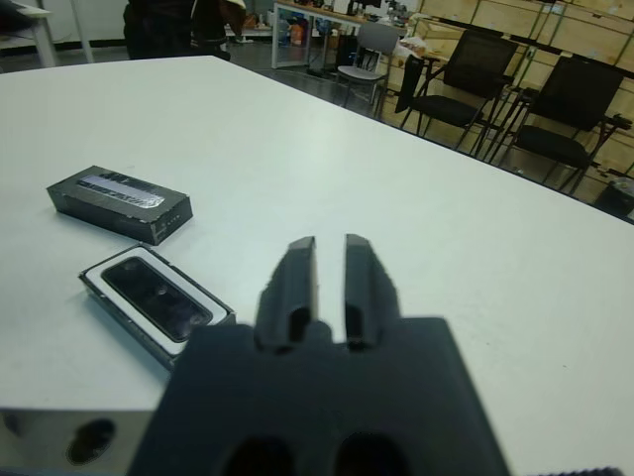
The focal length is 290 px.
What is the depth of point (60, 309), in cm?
20.5
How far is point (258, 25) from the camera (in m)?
3.69
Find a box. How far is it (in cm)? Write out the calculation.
Location: (142, 210)
Edges: (58, 182), (182, 224)
Span in pixels = sqrt((182 - 58)^2 + (224 - 182)^2) = 131 px
Actual span: about 11.7 cm
Distance = focal length * actual span / span in pixels = 290 * 11.7 / 131 = 25.9 cm
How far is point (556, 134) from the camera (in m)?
2.08
